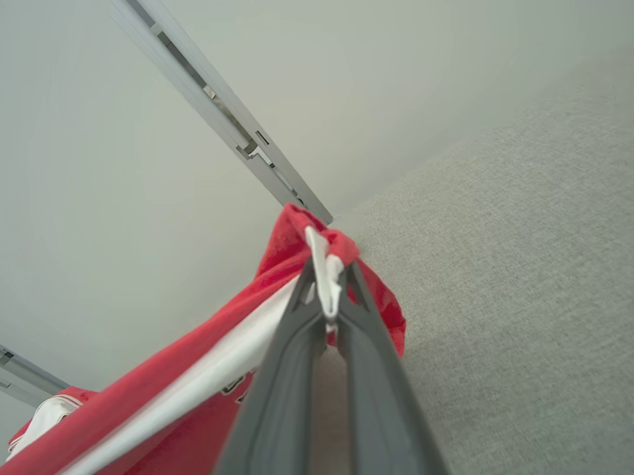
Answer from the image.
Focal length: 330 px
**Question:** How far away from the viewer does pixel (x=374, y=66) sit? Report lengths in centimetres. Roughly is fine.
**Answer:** 62 cm

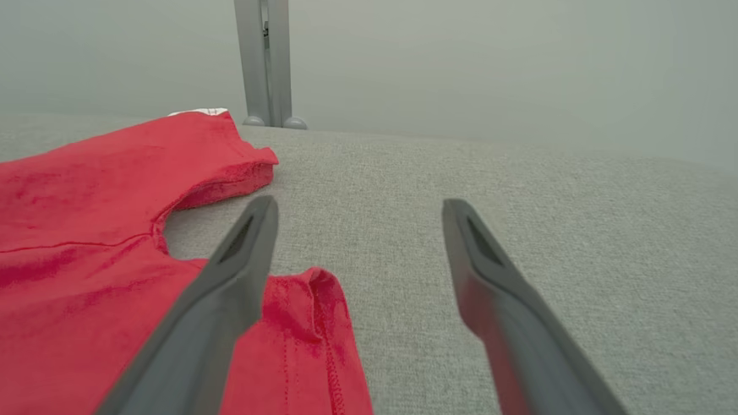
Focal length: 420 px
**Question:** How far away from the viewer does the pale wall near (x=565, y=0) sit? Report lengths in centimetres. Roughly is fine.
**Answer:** 57 cm

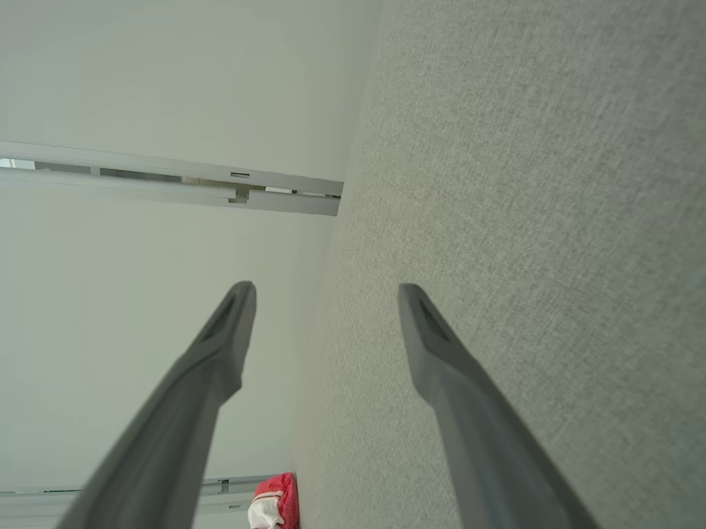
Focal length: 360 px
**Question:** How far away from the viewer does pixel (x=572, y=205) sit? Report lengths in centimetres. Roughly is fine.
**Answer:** 14 cm

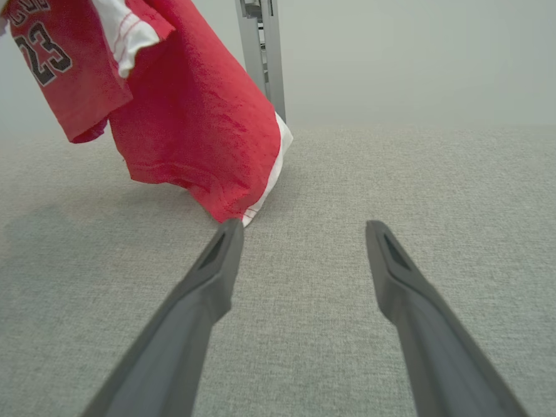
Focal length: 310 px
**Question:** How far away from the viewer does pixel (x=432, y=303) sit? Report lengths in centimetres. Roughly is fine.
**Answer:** 7 cm

